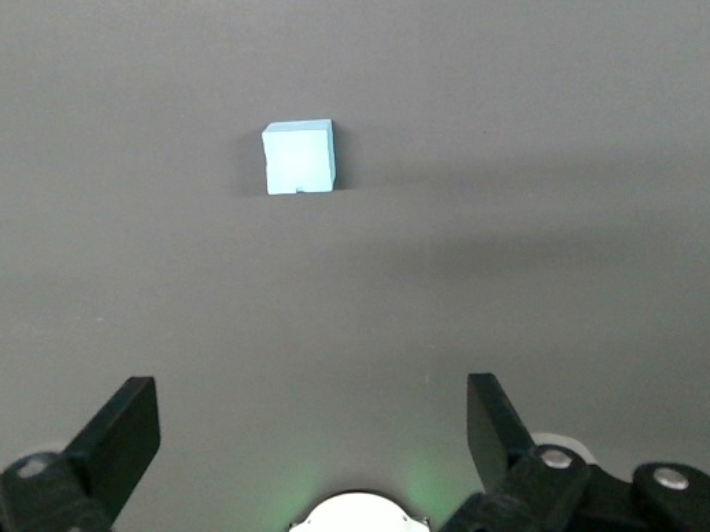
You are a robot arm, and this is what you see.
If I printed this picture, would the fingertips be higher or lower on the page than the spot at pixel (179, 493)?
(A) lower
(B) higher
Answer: B
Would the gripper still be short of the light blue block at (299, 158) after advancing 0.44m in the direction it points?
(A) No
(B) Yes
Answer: A
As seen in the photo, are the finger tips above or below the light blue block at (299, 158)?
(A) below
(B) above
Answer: A
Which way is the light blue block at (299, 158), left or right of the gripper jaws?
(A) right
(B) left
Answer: B
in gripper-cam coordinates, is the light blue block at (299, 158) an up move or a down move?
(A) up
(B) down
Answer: A
